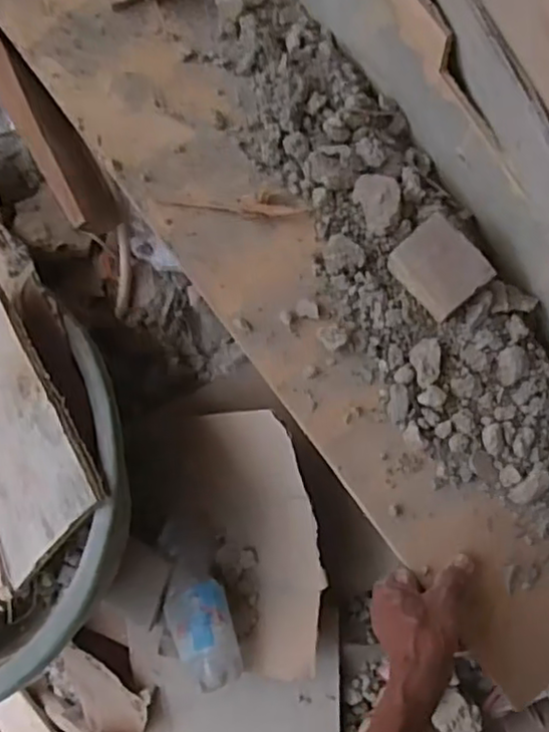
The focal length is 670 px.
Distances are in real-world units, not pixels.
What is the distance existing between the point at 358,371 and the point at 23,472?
33.6cm

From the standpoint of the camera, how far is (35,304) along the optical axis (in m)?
0.707

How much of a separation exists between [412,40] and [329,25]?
137 millimetres

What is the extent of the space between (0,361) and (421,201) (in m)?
0.415

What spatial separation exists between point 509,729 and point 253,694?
0.341 meters

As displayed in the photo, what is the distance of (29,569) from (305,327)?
14.89 inches

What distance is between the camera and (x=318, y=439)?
0.576 m

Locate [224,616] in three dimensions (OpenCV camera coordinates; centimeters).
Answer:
(-5.5, 27.7, 70.9)

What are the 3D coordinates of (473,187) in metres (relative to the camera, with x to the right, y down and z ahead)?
(0.186, -0.156, 0.640)

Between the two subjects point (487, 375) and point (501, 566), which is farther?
point (487, 375)

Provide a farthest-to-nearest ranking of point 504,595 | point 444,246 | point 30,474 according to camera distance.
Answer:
point 30,474
point 444,246
point 504,595

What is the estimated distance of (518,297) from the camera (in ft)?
2.061

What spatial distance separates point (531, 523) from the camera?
0.565m

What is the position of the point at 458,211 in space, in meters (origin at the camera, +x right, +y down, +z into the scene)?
(0.180, -0.140, 0.665)

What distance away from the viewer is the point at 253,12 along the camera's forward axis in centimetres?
72.1

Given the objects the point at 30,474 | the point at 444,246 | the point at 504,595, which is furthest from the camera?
the point at 30,474

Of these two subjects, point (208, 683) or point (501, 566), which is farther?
point (208, 683)

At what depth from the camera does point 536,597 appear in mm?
539

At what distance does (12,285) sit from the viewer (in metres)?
0.731

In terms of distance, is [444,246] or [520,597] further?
[444,246]

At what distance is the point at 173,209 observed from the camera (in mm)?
647

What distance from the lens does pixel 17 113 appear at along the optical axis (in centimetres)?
75.2

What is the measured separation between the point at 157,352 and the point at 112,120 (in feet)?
0.728
